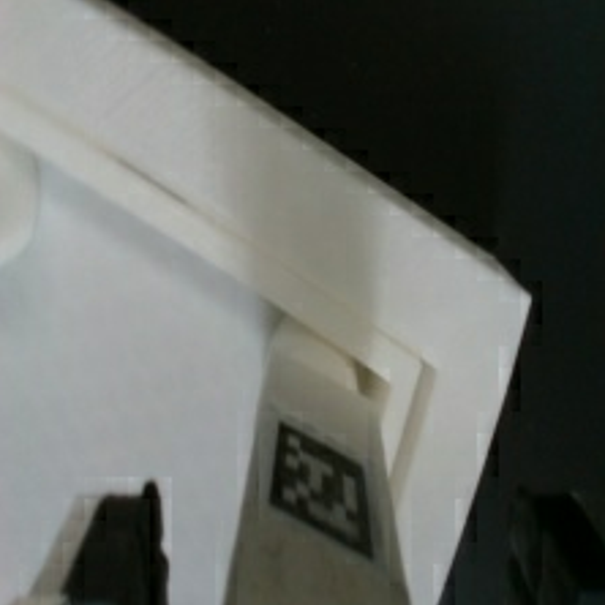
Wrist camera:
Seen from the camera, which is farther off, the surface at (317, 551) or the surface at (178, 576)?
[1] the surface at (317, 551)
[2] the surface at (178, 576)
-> 2
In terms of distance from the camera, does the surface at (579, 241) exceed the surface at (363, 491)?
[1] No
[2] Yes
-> 2
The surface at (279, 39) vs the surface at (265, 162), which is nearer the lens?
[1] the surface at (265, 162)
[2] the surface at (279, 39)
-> 1
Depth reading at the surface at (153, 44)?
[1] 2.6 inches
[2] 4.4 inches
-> 2
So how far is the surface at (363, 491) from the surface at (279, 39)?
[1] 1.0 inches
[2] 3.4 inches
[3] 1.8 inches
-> 2
